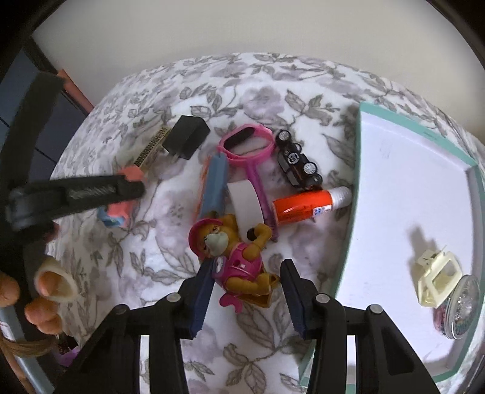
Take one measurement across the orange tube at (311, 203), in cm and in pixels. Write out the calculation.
Actual size ≈ 2.2 cm
Edges: (309, 191), (315, 217)
Size in pixels = √((315 - 309)² + (217 - 191)²) = 27 px
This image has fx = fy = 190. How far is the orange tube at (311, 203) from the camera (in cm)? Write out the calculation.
Depth = focal length · actual size / size in pixels = 190 · 2.2 / 27 = 15.5 cm
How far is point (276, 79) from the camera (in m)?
0.241
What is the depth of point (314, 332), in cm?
6.0
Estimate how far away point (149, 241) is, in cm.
19.2
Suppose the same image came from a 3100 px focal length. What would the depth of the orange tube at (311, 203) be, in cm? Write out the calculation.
Depth = focal length · actual size / size in pixels = 3100 · 2.2 / 27 = 252.6 cm
